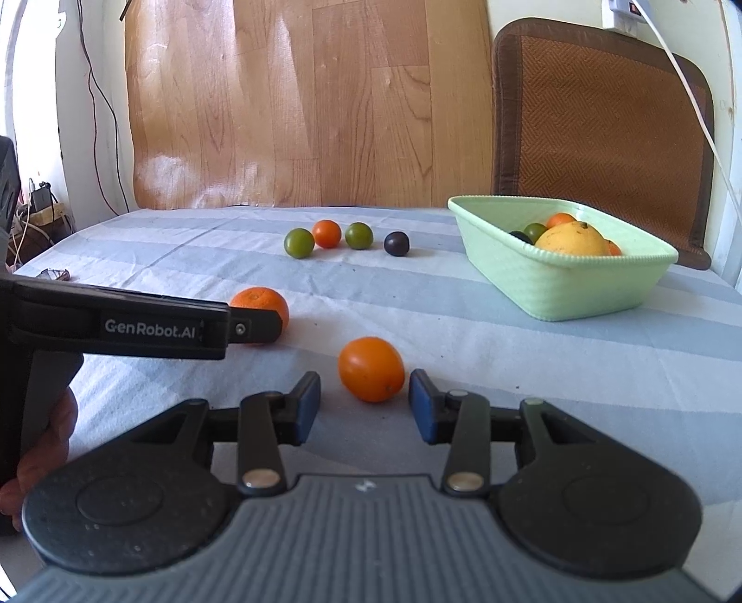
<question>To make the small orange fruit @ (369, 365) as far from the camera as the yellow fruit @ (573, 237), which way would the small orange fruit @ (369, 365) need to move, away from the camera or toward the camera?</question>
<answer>Away from the camera.</answer>
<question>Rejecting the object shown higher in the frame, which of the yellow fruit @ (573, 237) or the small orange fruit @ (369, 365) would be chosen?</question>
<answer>The small orange fruit.</answer>
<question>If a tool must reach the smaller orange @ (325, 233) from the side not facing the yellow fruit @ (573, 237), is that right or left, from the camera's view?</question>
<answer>Left.</answer>
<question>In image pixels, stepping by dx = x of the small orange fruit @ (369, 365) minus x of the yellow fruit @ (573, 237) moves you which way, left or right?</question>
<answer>Left.</answer>
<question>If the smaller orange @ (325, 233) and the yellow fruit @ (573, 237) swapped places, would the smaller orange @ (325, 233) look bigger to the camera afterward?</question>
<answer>Yes.</answer>
